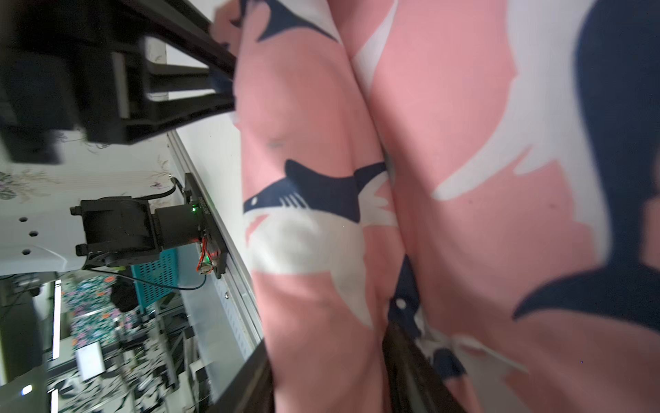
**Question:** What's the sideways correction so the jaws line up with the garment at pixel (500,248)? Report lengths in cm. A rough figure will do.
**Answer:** The left/right displacement of the garment at pixel (500,248) relative to the tool tip is 6 cm to the right.

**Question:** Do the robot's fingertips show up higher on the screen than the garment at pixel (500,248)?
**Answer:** No.

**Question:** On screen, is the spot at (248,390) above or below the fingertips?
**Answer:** In the image, the spot at (248,390) is below the fingertips.

